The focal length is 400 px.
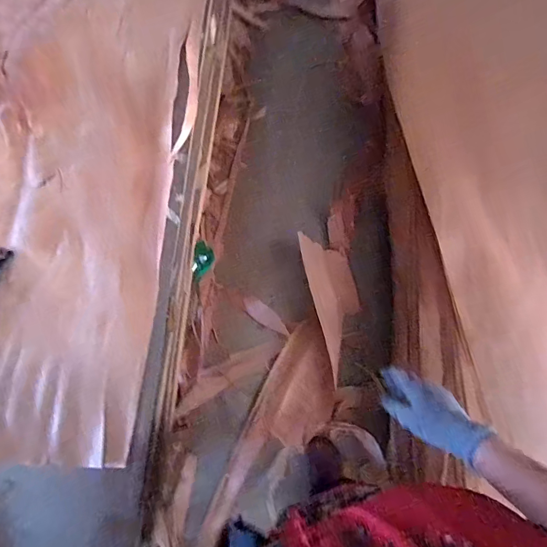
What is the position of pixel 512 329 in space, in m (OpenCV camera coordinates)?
(0.600, 0.138, 1.018)

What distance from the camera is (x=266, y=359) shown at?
131.9cm

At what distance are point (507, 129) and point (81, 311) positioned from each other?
1229mm

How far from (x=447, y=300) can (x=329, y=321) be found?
36.1 centimetres

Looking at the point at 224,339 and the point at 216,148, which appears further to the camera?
the point at 216,148

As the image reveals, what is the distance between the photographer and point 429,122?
117.0 centimetres

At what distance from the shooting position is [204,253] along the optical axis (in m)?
1.376

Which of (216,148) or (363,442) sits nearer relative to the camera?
(363,442)

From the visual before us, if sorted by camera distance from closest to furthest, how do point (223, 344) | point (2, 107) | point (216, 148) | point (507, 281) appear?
point (2, 107), point (507, 281), point (223, 344), point (216, 148)

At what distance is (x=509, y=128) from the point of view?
3.846 feet

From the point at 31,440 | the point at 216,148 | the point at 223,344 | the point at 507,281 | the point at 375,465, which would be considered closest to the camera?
the point at 31,440

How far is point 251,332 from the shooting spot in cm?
134.3

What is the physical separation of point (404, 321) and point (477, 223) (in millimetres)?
340

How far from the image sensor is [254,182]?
157.6 cm

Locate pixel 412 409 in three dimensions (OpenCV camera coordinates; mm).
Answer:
(182, 177, 533)

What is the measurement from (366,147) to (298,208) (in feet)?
1.120

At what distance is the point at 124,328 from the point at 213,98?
70.5 cm

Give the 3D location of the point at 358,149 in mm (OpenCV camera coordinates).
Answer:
(324, -472, 1501)

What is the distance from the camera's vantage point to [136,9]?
780 millimetres

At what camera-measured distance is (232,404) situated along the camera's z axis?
1275mm

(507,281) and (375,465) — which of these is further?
(375,465)

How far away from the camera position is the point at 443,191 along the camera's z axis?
1099 mm

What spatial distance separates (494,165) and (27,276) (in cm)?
115.5
